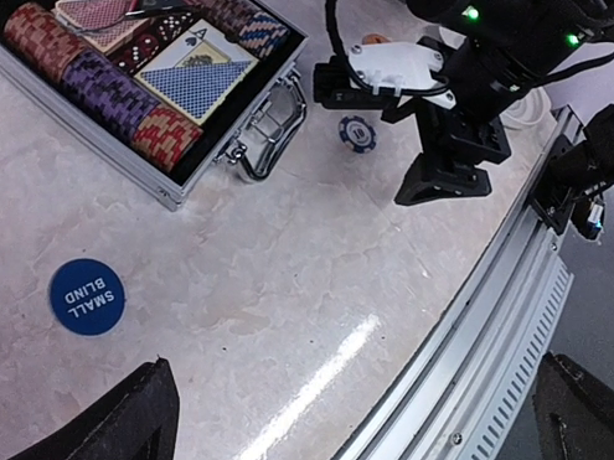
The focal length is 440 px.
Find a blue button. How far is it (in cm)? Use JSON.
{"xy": [87, 291], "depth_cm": 23.0}
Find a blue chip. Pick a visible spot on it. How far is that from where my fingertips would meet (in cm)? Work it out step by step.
Where the fingertips would meet: pixel (354, 388), depth ≈ 9.4 cm
Blue chip: pixel (360, 137), depth ≈ 41.2 cm
Ahead = object depth - fingertip depth = 41.2 - 9.4 = 31.8 cm
Right of the fingertips ≈ 0.9 cm
Down from the fingertips ≈ -8.3 cm
Straight-line distance = √(ahead² + right² + down²) = √(31.8² + 0.9² + (-8.3)²) = 32.9 cm
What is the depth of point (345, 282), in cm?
33.4
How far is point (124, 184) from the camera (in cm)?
27.7
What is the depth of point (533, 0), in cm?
21.3
